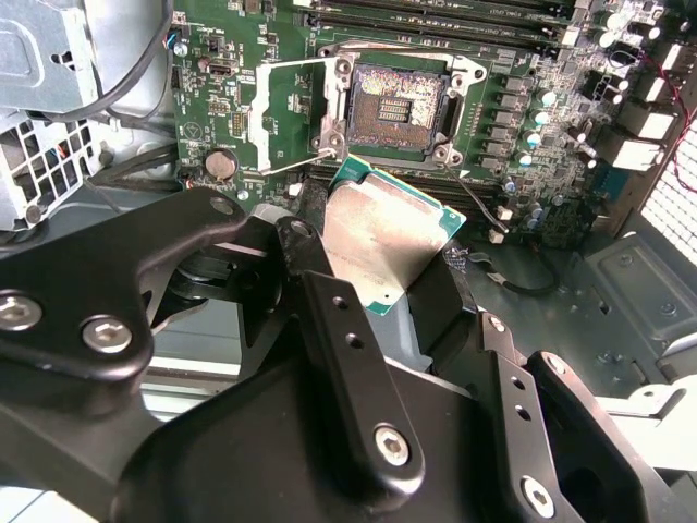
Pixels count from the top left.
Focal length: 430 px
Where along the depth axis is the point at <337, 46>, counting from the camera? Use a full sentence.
The z-distance from the camera to the point at <337, 46> is 25.4 cm.
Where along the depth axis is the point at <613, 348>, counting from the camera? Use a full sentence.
The z-distance from the camera to the point at <613, 348> is 24.2 cm.
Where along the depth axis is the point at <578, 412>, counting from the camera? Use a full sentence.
The z-distance from the camera to the point at <578, 412> is 9.8 cm.
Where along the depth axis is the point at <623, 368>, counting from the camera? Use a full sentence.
The z-distance from the camera to the point at <623, 368> is 22.7 cm.
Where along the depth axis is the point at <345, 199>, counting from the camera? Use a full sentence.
The z-distance from the camera to the point at <345, 199> is 13.6 cm.
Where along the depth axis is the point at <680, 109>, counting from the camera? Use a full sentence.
The z-distance from the camera to the point at <680, 109> is 24.7 cm.
